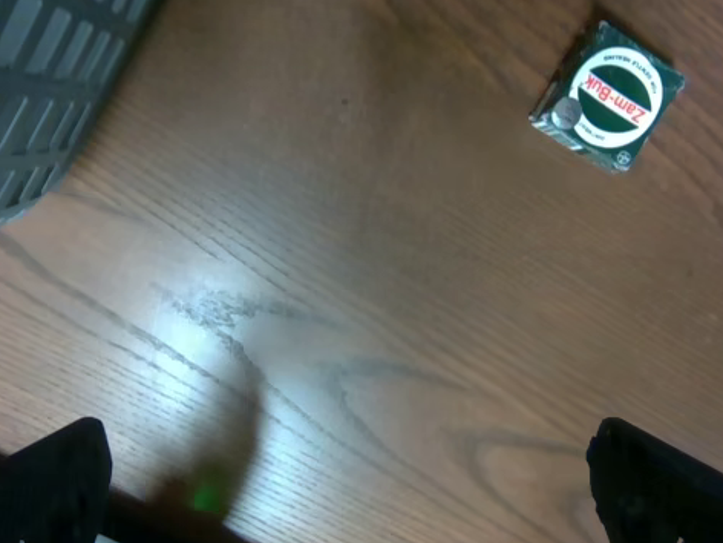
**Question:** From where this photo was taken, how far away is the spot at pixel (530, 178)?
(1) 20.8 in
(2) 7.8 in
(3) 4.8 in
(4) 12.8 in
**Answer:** 4

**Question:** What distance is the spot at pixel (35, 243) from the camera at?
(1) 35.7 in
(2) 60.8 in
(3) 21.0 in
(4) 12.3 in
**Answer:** 4

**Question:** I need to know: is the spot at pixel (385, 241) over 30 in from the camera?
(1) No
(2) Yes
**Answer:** 1

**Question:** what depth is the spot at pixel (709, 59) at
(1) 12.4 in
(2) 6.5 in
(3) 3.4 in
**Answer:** 1

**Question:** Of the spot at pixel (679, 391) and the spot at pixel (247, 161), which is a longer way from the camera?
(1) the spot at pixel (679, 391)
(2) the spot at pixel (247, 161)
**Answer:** 1

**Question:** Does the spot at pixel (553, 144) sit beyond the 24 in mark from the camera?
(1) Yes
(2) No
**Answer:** 2

